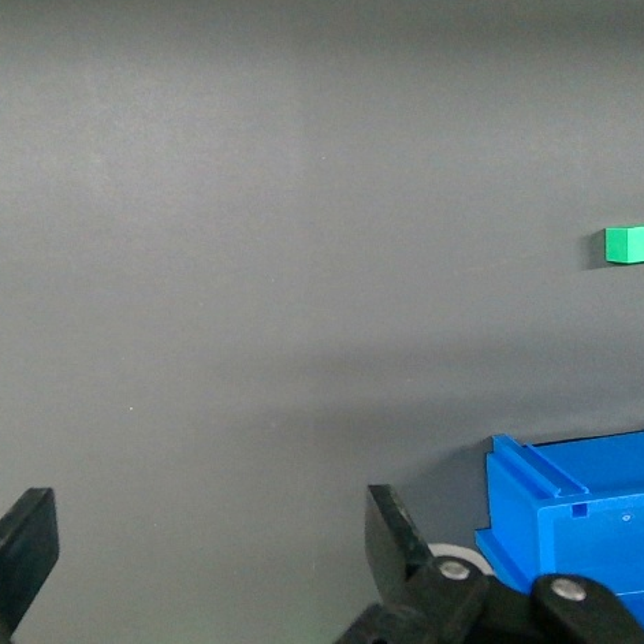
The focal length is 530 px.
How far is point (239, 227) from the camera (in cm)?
55.1
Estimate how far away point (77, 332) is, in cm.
57.3
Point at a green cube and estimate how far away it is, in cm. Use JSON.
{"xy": [639, 244], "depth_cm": 51.5}
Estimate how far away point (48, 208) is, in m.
0.548
